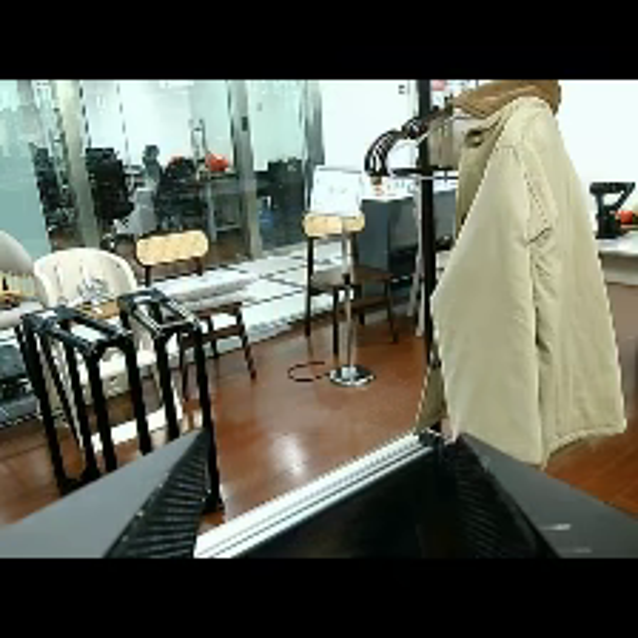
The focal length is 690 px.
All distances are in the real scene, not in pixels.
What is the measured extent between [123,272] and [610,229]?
175.8 centimetres

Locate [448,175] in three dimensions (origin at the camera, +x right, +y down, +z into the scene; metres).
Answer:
(0.243, -0.251, 1.102)

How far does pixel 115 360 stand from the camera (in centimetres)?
242.5

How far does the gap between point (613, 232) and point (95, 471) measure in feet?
6.58

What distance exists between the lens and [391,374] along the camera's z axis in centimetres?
297.9

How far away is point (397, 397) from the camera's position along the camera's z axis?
9.024 ft

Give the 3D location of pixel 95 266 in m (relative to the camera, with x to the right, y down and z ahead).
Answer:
(-0.705, -0.224, 2.381)

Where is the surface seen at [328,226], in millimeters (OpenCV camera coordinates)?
(147, -495, 3246)

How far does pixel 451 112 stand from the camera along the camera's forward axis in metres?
1.05

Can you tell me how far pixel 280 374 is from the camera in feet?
10.08

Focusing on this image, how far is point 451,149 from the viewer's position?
1.10m

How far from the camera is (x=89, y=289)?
7.748 feet

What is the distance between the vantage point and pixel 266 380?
3017 millimetres

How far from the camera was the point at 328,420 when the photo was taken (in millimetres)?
2611
